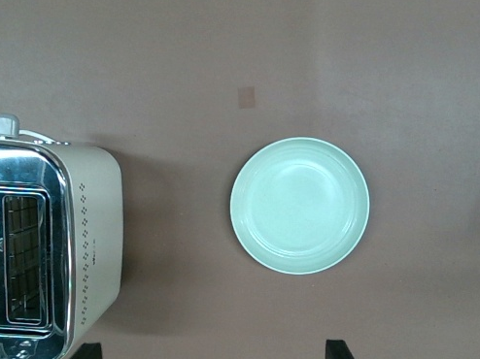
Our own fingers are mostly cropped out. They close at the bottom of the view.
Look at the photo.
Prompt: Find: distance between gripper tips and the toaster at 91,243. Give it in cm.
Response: 32.1

